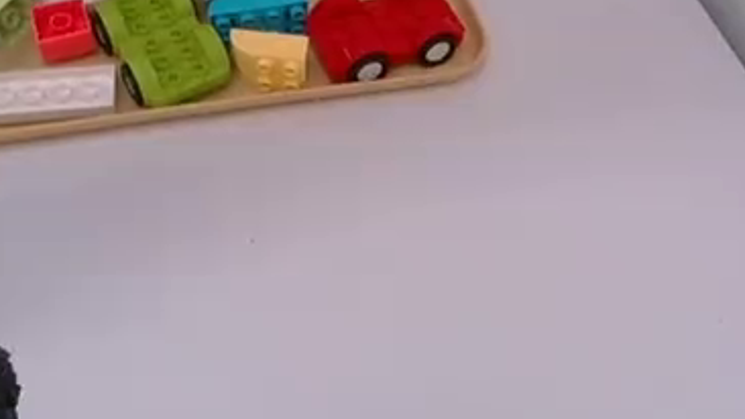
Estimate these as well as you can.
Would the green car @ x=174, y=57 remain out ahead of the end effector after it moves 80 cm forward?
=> No.
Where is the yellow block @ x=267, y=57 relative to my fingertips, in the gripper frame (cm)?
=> Move 7.9 cm to the left, 11.7 cm down and 36.8 cm forward.
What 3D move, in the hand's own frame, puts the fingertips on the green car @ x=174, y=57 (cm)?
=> Measured from the fingertips in the end effector's frame, the green car @ x=174, y=57 lies 13.6 cm to the left, 11.8 cm down and 37.0 cm forward.
